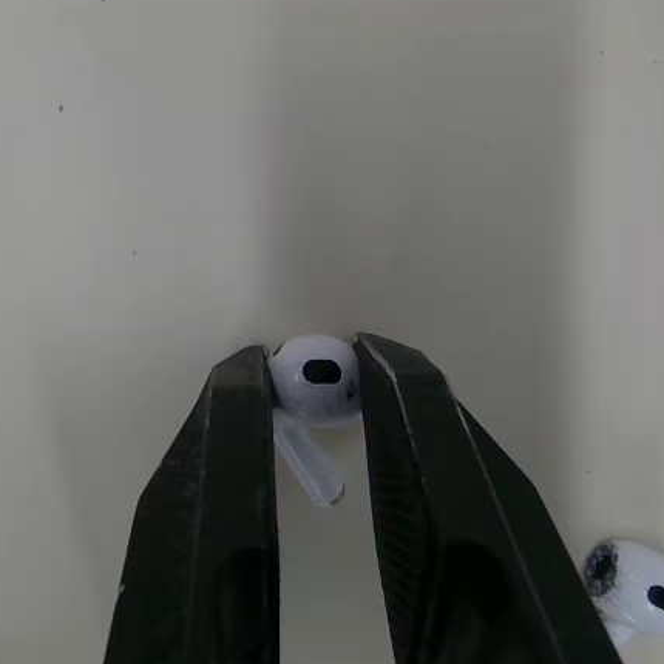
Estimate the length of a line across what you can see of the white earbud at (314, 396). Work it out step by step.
Actual size ≈ 2.8 cm
Edge pixels: (314, 335), (314, 502)
Apparent size = 502 − 335 = 167 px
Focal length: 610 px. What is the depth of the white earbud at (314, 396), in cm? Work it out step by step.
Depth = focal length × actual size / apparent size = 610 × 2.8 / 167 = 10.2 cm
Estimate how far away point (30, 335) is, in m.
0.098
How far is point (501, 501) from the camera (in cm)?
6.3
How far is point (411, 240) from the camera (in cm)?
9.8
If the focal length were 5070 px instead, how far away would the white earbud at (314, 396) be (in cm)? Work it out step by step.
Depth = focal length × actual size / apparent size = 5070 × 2.8 / 167 = 85.0 cm
